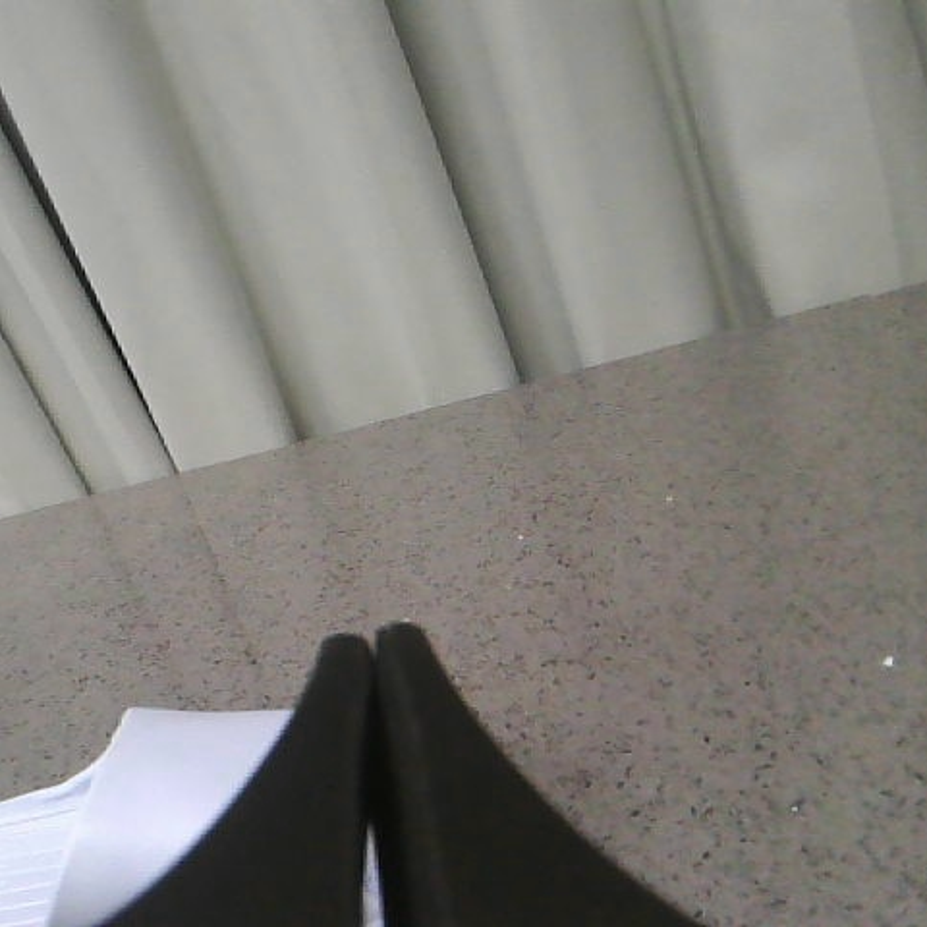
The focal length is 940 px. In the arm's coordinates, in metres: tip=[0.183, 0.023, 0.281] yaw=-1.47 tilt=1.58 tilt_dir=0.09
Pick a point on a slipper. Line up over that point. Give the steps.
Slipper: pixel (120, 821)
Going straight down, the gripper lands: below the image
Gap right in the image ≈ -0.113 m
Gap up in the image ≈ 0.128 m
Image right, in the arm's axes = (cos(yaw), sin(yaw)) = (cos(-1.47), sin(-1.47)) = (0.101, -0.995)
Image up, in the arm's axes = (-sin(yaw), cos(yaw)) = (0.995, 0.101)
Move = gap right × image right + gap up × image up = -0.113 × (0.101, -0.995) + 0.128 × (0.995, 0.101) = (0.116, 0.125) m
New position = tip + move = (0.183, 0.023) + (0.116, 0.125) = (0.299, 0.148) m
Distance to move = √(0.116² + 0.125²) = 0.171 m
Lined up to begin with (within 0.02 m)? 0.171 ≥ 0.02, so no
